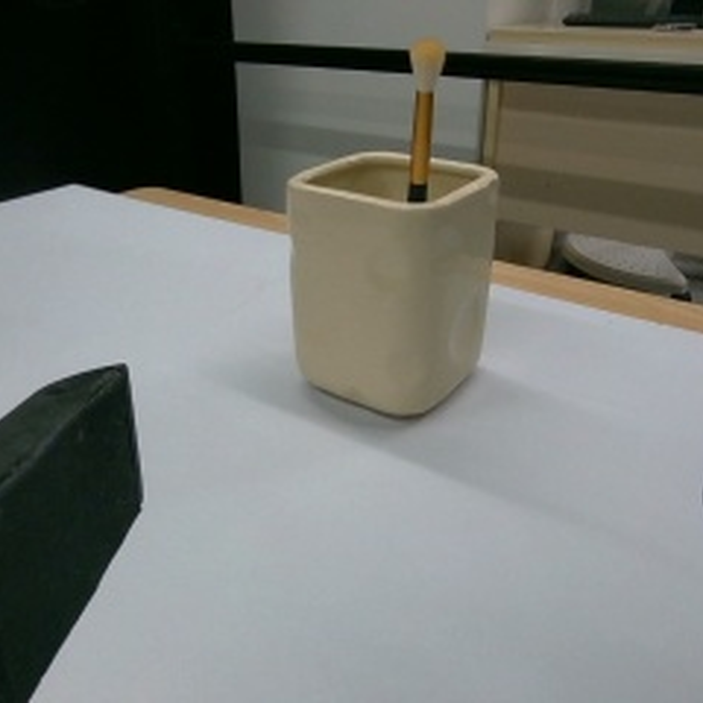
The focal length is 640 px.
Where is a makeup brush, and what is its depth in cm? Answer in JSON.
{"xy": [429, 51], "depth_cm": 22.2}
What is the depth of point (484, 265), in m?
0.30
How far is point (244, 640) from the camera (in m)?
0.20
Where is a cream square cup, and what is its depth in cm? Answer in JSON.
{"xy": [391, 270], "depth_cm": 26.4}
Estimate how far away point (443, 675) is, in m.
0.19
